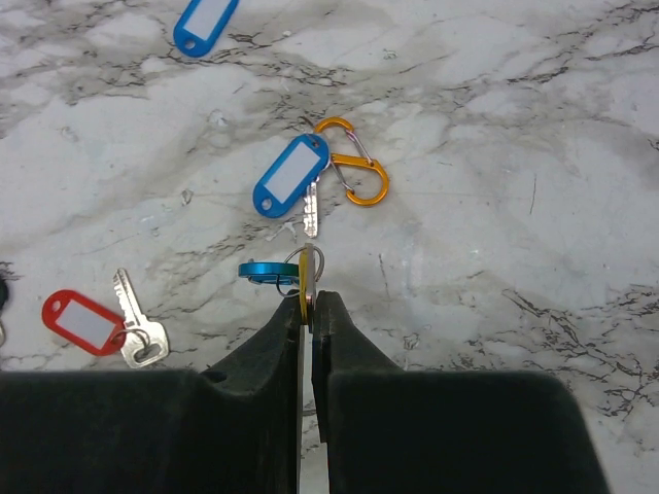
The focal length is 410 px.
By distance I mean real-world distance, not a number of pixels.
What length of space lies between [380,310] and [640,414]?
0.128 metres

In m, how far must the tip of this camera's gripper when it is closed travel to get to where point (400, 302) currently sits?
0.065

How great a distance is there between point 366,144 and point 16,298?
205 millimetres

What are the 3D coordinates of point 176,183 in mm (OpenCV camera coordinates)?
(-83, -35, 216)

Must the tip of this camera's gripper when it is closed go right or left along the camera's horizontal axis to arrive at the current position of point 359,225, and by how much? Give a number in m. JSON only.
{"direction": "right", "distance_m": 0.021}

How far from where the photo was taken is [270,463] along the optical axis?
5.8 centimetres

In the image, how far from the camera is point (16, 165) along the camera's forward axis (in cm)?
22.6

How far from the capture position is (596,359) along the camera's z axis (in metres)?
0.189

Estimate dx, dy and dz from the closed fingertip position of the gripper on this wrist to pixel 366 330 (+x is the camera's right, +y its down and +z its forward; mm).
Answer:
(24, 22, 50)

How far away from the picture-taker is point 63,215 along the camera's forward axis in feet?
0.722

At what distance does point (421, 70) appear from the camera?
0.692ft

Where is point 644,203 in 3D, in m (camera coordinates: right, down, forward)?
(0.152, -0.022, 0.194)

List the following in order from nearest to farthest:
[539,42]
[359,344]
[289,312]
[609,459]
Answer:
[359,344]
[289,312]
[609,459]
[539,42]

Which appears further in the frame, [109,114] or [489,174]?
[109,114]

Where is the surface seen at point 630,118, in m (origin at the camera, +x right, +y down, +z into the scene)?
(0.149, -0.065, 0.199)

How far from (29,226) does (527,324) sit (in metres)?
0.267

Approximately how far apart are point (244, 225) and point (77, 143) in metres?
0.108

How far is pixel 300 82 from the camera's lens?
216 mm

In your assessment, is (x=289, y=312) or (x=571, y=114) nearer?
(x=289, y=312)

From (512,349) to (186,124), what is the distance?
0.203m

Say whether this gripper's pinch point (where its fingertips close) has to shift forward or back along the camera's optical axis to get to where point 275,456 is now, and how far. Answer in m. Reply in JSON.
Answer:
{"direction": "back", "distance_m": 0.090}

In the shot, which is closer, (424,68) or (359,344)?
(359,344)

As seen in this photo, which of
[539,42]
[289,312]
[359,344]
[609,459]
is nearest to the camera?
[359,344]

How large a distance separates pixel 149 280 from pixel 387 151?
0.141 meters

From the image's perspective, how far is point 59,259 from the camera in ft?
0.714

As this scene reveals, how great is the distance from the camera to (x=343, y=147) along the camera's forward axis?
210 millimetres

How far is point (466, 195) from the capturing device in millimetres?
202
